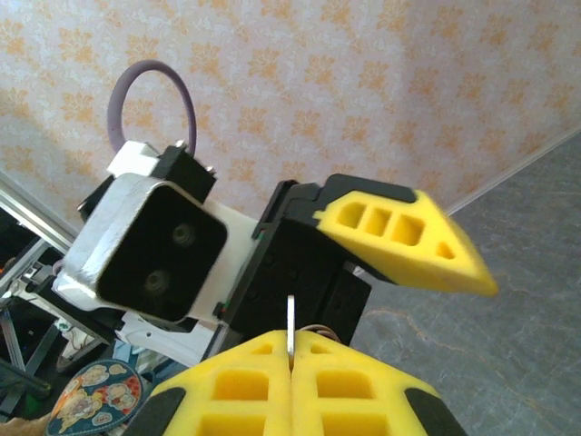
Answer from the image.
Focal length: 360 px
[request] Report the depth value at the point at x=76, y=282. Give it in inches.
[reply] 4.2 in.
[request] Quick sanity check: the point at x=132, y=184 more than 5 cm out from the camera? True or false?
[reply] True.
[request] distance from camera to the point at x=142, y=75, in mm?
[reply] 558 mm.
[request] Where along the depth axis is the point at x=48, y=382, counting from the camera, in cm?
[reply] 271.9 cm.
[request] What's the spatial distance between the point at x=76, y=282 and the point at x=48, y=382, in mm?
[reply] 3437 mm.
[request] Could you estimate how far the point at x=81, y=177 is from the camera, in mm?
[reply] 622 mm.
